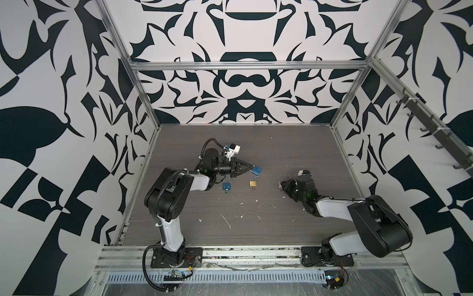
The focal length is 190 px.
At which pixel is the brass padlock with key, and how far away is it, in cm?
(253, 184), 96.5 cm
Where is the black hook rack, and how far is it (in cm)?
(465, 158), 51.2 cm
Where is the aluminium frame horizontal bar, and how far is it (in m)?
(357, 65), 0.965 m
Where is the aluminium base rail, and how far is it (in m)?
(213, 257), 0.766 m
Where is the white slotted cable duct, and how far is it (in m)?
(219, 276), 0.716 m
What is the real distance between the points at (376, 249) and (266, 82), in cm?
87.6
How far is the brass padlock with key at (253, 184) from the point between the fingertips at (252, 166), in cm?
16.4
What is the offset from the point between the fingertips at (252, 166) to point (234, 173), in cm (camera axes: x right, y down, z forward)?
-8.1, 2.6, -2.3
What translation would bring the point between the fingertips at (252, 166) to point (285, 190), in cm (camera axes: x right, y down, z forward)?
15.0, 10.8, 0.0
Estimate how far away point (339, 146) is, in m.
1.189
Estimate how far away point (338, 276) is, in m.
0.721
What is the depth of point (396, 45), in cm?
79.8
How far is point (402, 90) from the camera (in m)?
0.692
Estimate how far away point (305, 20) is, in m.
0.816
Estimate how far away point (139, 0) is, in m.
0.753
